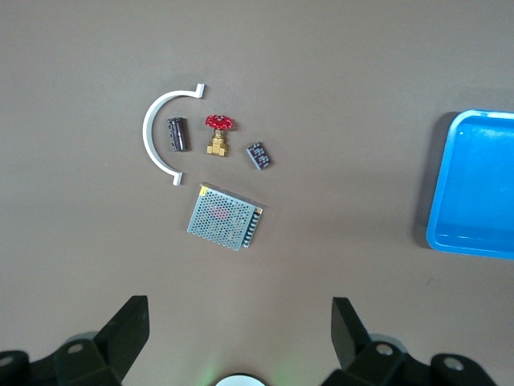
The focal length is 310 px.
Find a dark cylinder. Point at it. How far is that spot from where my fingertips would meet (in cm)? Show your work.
Where the fingertips would meet: at (240, 314), depth ≈ 16.4 cm
Dark cylinder: at (175, 124), depth ≈ 58.3 cm
Forward = object depth − fingertip depth = 58.3 − 16.4 = 41.9 cm
Right of the fingertips ≈ -14.7 cm
Down from the fingertips ≈ -19.7 cm
Straight-line distance = √(forward² + right² + down²) = √(41.9² + (-14.7)² + (-19.7)²) = 48.6 cm
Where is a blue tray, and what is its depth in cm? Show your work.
Position in the image: (471, 215)
Edge pixels: (470, 110), (470, 253)
Size in pixels = 253 − 110 = 143 px
Physical size ≈ 26.4 cm
Distance = focal length × physical size ÷ size in pixels = 310 × 26.4 ÷ 143 = 57.2 cm
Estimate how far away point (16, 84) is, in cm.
61.5
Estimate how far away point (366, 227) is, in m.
0.623
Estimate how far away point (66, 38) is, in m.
0.591
